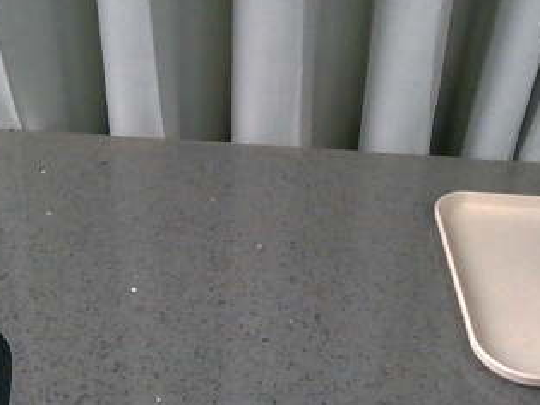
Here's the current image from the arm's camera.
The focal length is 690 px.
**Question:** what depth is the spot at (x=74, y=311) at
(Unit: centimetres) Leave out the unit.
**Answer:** 46.2

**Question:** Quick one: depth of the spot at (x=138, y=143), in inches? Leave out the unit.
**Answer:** 27.5

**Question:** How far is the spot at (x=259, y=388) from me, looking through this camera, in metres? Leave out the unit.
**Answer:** 0.411

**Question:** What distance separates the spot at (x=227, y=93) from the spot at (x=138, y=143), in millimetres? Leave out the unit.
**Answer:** 106

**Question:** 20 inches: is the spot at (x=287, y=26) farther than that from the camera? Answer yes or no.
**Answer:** Yes

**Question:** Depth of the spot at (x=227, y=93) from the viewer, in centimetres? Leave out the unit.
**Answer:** 71.2

